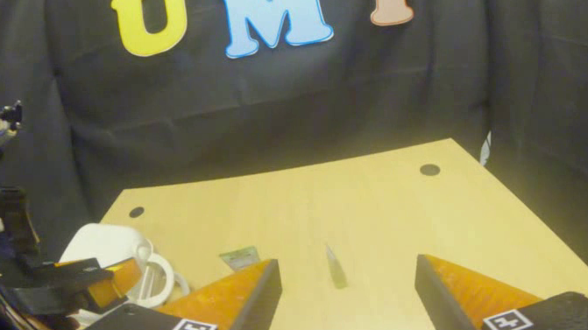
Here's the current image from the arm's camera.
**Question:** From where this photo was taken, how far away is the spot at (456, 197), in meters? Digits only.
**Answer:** 0.549

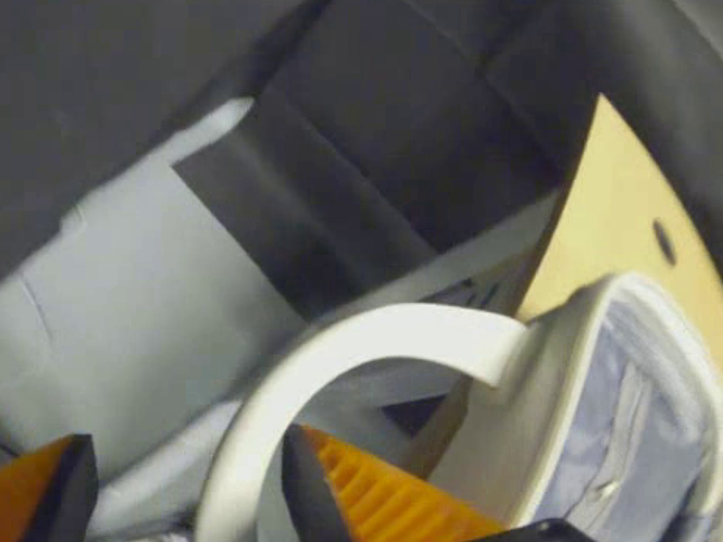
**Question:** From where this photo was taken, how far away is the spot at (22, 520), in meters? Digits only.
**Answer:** 0.079

